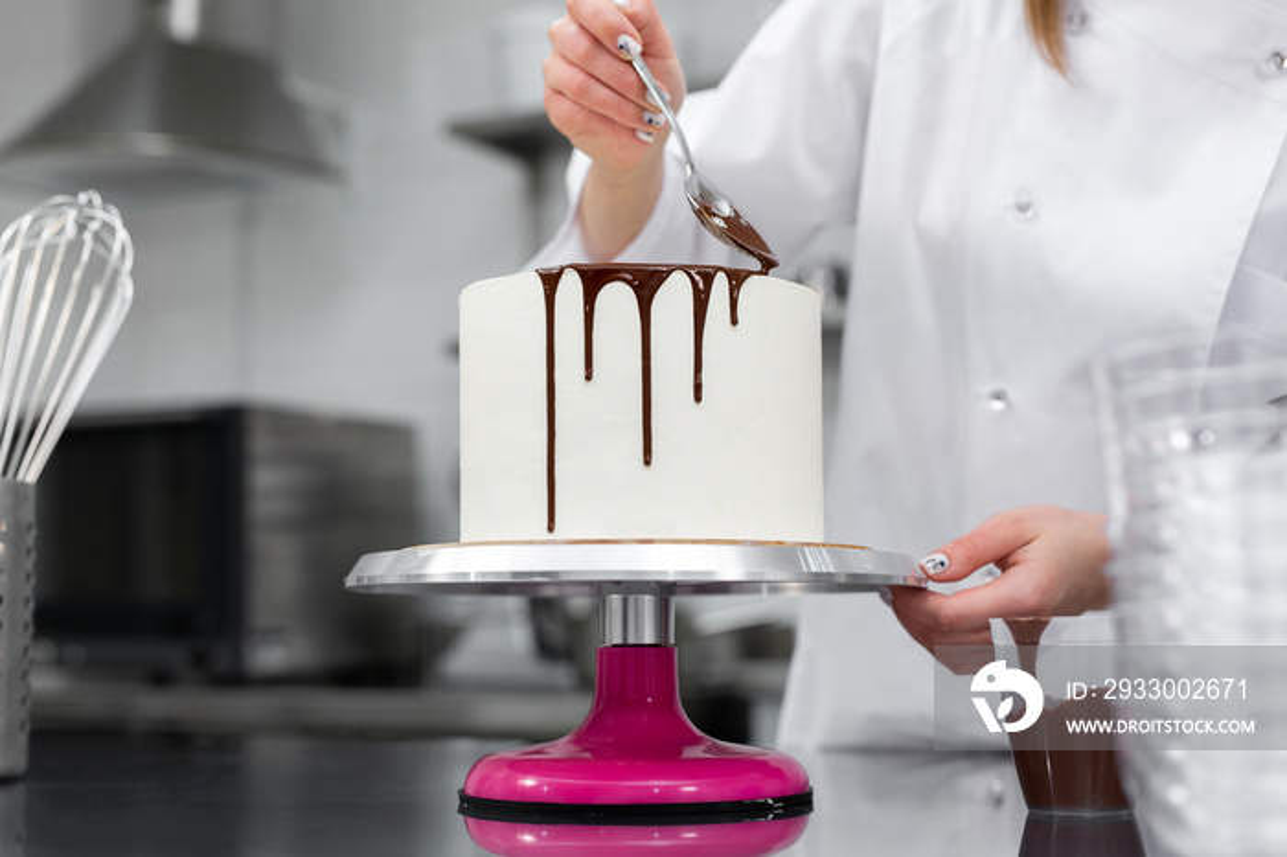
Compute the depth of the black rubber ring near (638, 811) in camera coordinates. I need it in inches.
It's about 43.9in away.
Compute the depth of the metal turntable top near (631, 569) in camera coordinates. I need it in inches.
It's about 41.9in away.
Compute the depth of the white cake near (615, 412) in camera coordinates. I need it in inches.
It's about 46.6in away.
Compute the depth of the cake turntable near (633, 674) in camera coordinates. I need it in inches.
It's about 47.6in away.
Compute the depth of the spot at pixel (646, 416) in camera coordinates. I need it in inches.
It's about 46.4in away.
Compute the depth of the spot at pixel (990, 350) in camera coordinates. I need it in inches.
It's about 61.5in away.
